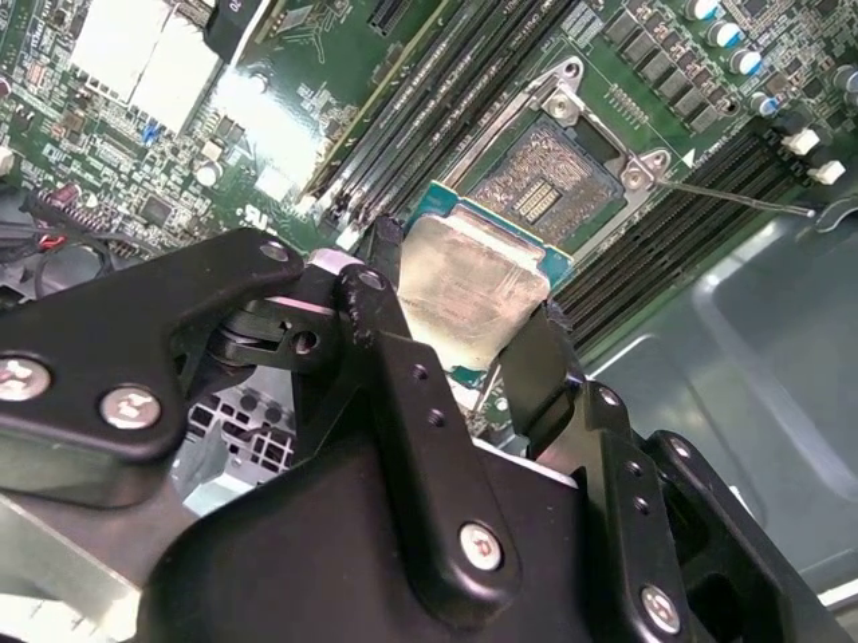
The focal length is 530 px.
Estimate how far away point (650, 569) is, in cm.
7.2
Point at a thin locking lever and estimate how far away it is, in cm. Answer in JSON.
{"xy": [736, 197], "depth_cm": 23.3}
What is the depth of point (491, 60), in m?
0.204
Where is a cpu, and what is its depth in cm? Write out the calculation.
Location: (468, 286)
Edge pixels: (401, 250), (524, 324)
Size in pixels = √((524 - 401)² + (324 - 250)²) = 144 px
Physical size ≈ 4.1 cm
Distance from the camera = focal length · physical size / size in pixels = 530 · 4.1 / 144 = 15.1 cm
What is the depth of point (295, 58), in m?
0.205
